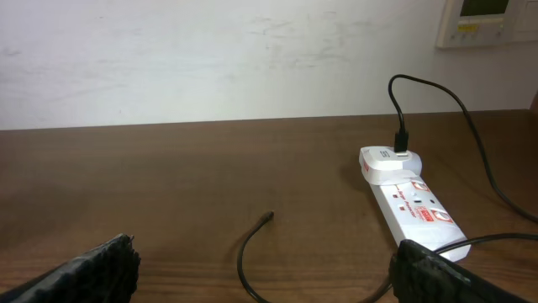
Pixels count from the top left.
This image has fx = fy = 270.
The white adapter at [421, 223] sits 26.4cm from the gripper's fingertips.
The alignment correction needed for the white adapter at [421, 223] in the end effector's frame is 16.7cm right and 12.2cm down.
